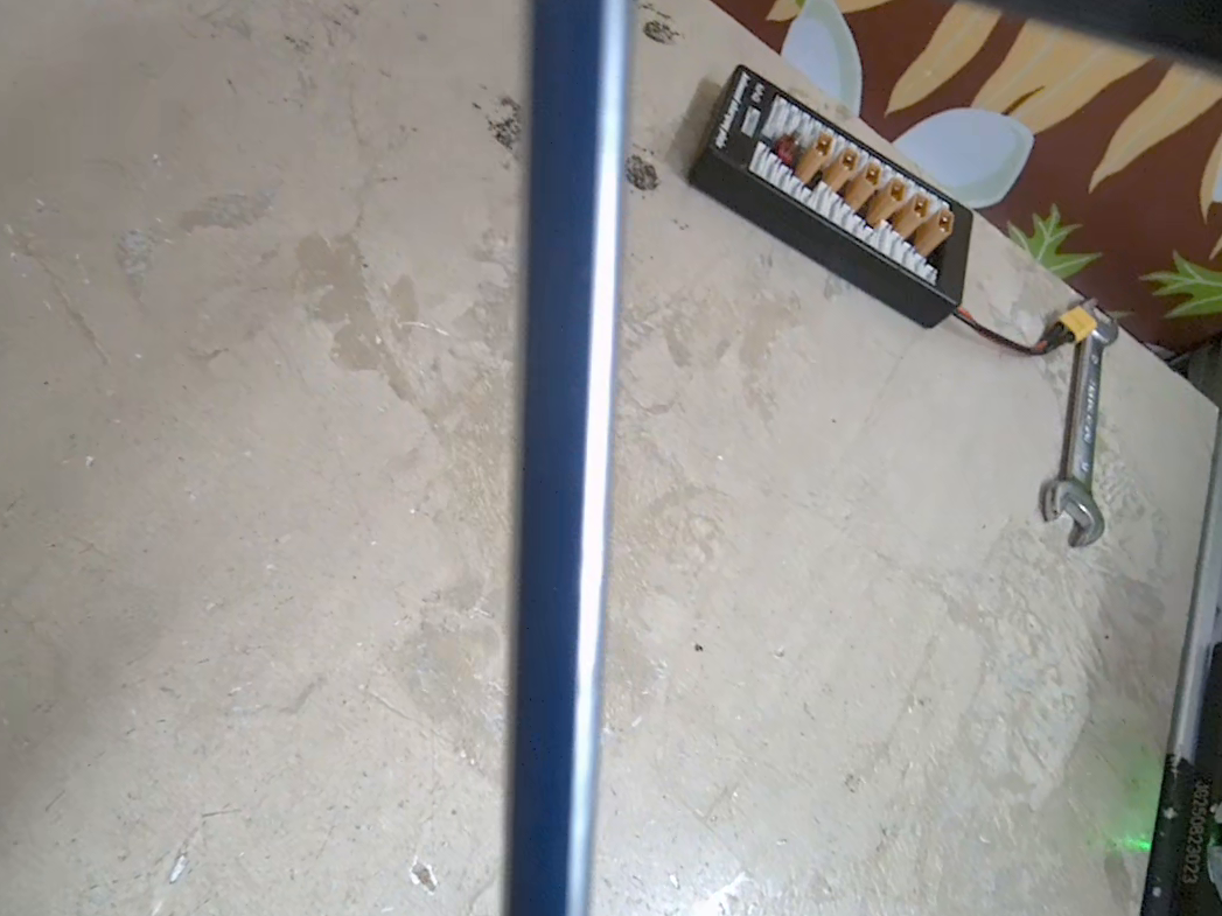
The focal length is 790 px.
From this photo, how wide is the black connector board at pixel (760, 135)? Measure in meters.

approximately 0.062 m

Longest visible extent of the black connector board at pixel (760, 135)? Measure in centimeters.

approximately 14.2 cm

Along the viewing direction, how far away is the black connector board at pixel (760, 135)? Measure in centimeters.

approximately 37.7 cm

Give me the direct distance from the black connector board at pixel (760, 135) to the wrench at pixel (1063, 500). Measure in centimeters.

approximately 21.8 cm

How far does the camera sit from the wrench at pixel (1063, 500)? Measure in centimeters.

approximately 37.5 cm

